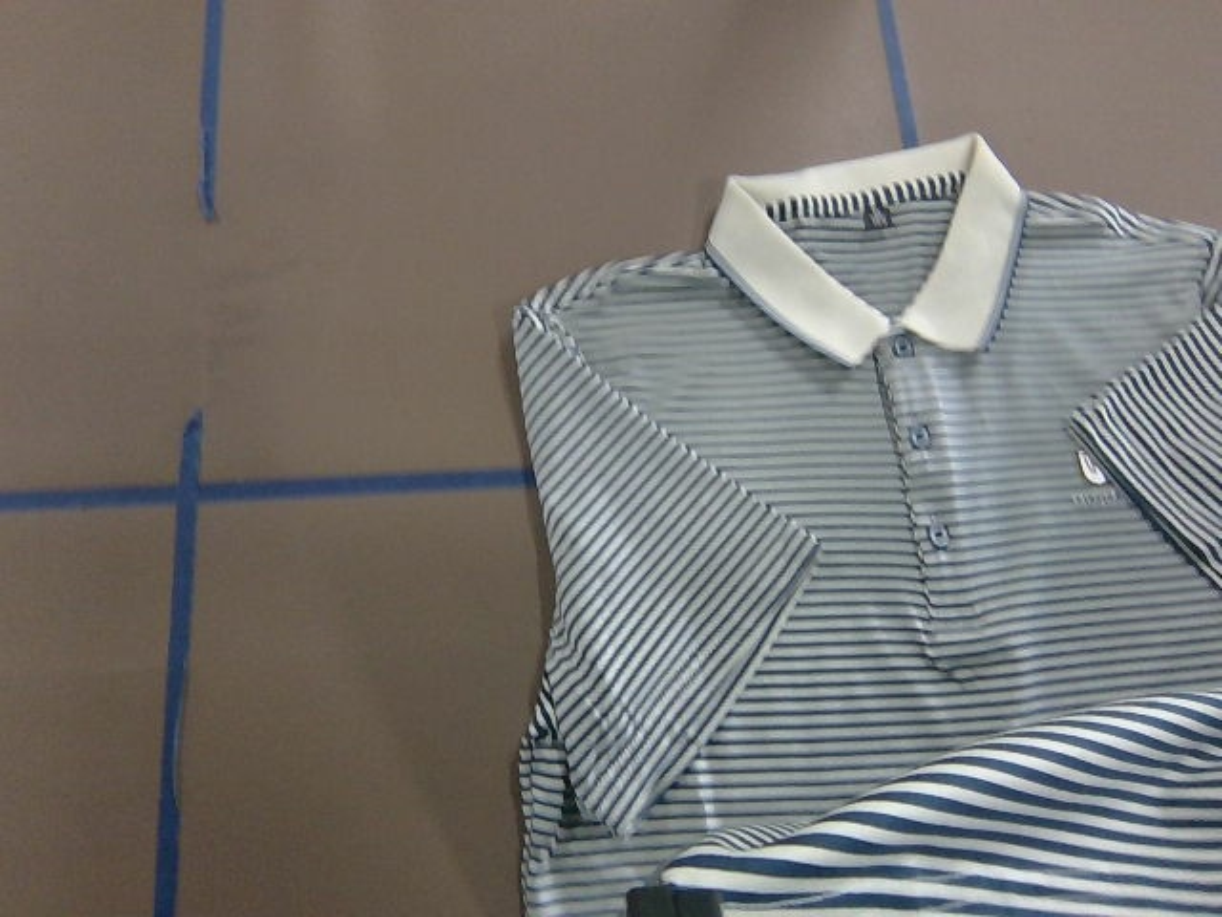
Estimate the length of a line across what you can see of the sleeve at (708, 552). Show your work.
True size: about 13.1 cm
Edges: (555, 567), (815, 543)
Size in pixels = sqrt((815 - 555)^2 + (567 - 543)^2) = 261 px
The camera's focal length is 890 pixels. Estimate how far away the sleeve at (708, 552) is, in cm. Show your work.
Depth = focal length * true size / size in pixels = 890 * 13.1 / 261 = 44.7 cm
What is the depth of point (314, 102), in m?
0.499
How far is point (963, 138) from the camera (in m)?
0.514
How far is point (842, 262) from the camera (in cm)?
49.3
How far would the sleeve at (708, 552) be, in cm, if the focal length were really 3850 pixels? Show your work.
Depth = focal length * true size / size in pixels = 3850 * 13.1 / 261 = 193.2 cm
